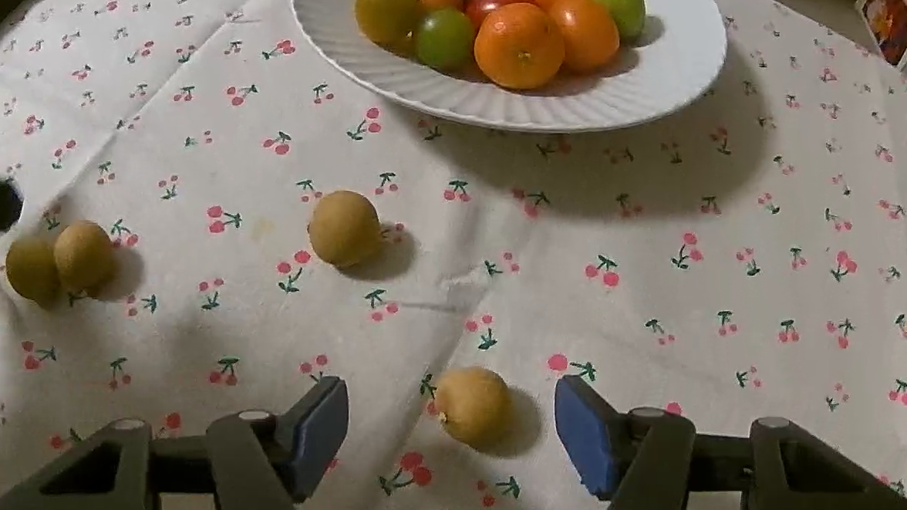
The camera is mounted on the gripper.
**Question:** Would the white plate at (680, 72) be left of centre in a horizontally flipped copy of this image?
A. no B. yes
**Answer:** B

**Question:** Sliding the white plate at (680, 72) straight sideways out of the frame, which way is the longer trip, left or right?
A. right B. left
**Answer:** B

